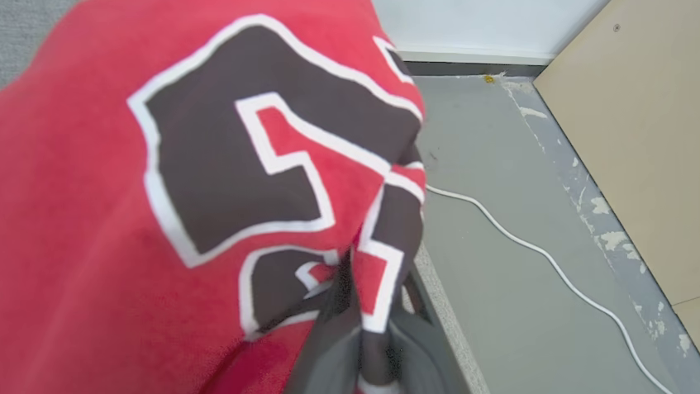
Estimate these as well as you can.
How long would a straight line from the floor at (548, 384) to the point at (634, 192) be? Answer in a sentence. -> The direct distance between the floor at (548, 384) and the point at (634, 192) works out to 0.470 metres.
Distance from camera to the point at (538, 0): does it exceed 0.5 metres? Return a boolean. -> True
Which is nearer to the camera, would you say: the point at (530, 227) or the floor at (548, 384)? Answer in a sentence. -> Of the two, the point at (530, 227) and the floor at (548, 384), the one nearest the camera is the floor at (548, 384).
